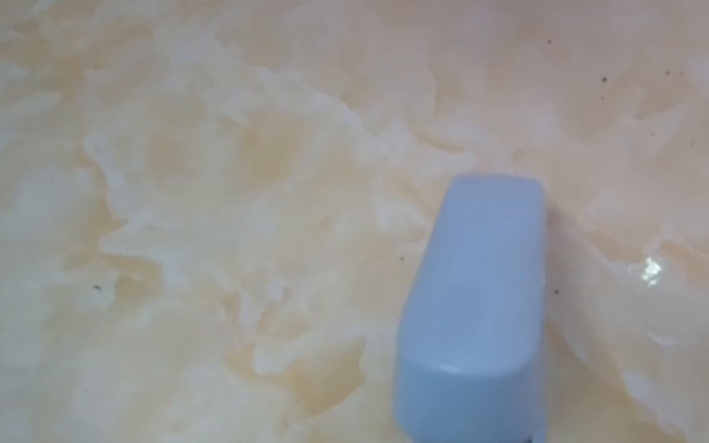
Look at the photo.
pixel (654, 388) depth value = 10 centimetres
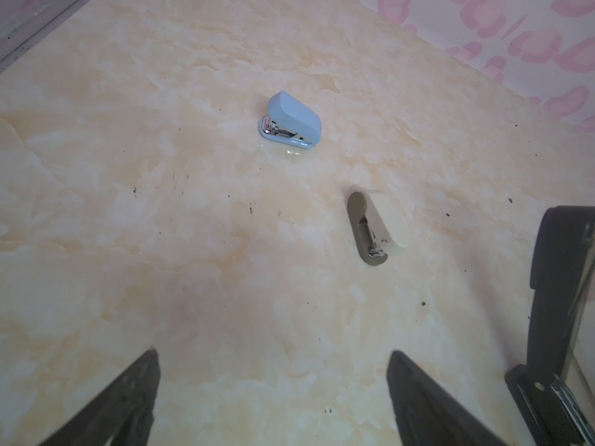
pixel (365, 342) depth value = 22 centimetres
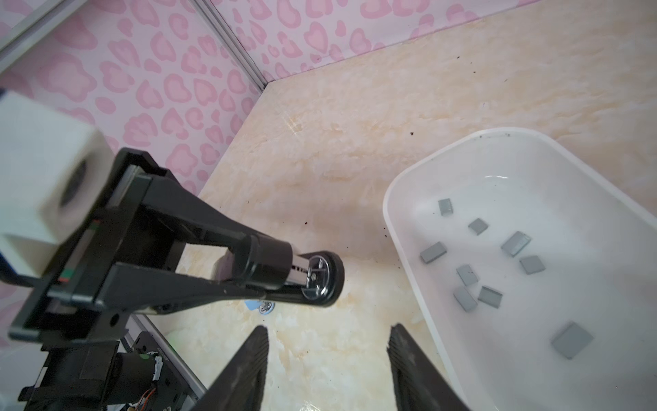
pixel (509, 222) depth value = 25 centimetres
